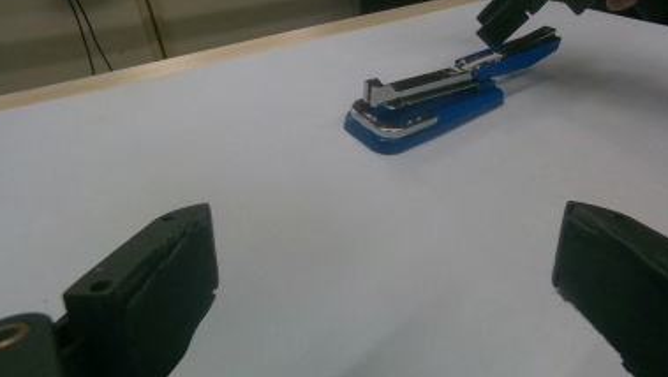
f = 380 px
Quick one: the blue stapler at pixel (429, 104) nearer the lens than the surface at (526, 342)? True or false?
=> false
what depth is the surface at (51, 59) at
In inches, please. Reply in plain English.
=> It's about 45.6 inches away.
what is distance of the surface at (281, 178) to the camera
In inches, please. Reply in plain English.
=> Close to 9.7 inches.
Let me know the depth of the surface at (170, 134). In inches, please. Reply in plain English.
=> Its depth is about 11.3 inches.
Quick one: the surface at (252, 243) or the surface at (550, 302), which is farther out from the camera? Reply in plain English.
=> The surface at (252, 243), by depth.
